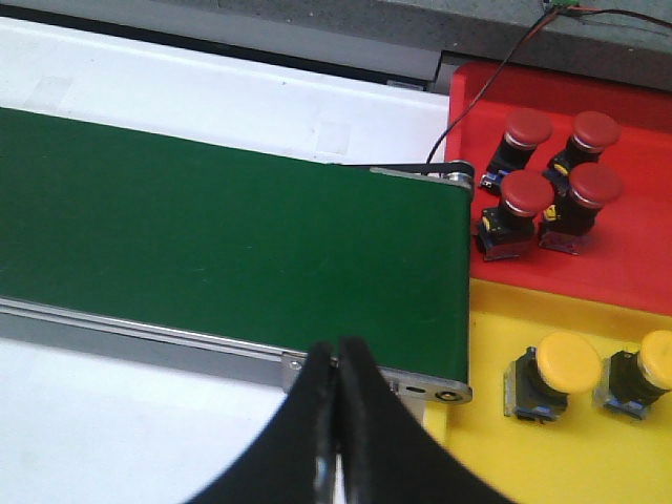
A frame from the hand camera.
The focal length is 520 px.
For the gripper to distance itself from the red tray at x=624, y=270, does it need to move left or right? Left.
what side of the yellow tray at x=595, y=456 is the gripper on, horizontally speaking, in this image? Left.
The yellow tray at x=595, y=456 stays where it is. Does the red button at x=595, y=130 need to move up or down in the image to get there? Down.
